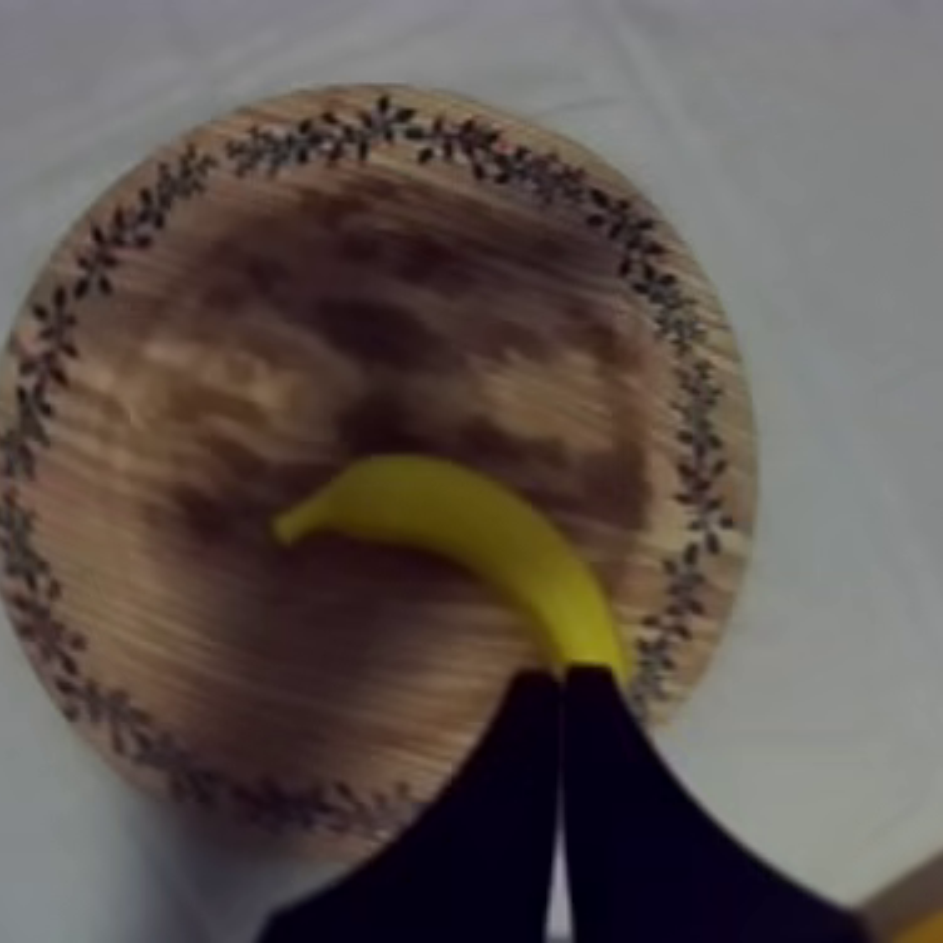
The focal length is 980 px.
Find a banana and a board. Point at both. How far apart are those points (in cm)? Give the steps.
Banana: pixel (467, 532), depth ≈ 33.8 cm
Board: pixel (206, 427), depth ≈ 34.7 cm
Gap in the image plane ≈ 10.9 cm
Depth gap = 34.7 − 33.8 = 0.9 cm
Straight-line distance = √(gap in the image plane² + depth gap²) = √(10.9² + 0.9²) = 10.9 cm
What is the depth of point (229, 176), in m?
0.346
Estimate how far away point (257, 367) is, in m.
0.352
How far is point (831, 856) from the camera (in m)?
0.405
